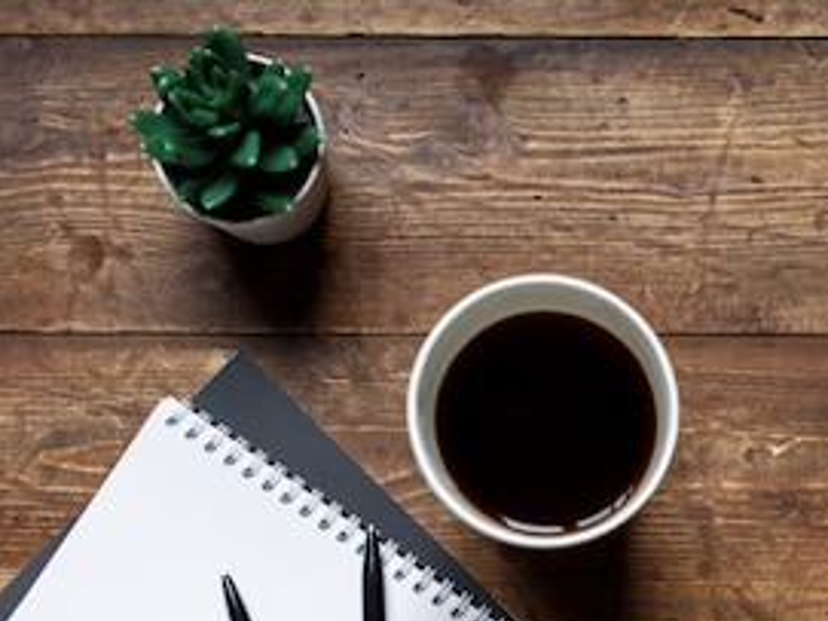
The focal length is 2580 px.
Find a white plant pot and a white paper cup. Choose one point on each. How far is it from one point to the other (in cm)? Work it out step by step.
White plant pot: at (270, 221), depth ≈ 89.6 cm
White paper cup: at (530, 408), depth ≈ 88.7 cm
Difference across the image ≈ 11.2 cm
Depth difference = 89.6 − 88.7 = 0.9 cm
Total distance = √(difference across the image² + depth difference²) = √(11.2² + 0.9²) = 11.2 cm
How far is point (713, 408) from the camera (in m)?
0.93
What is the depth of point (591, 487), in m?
0.89
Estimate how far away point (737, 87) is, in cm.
93.2
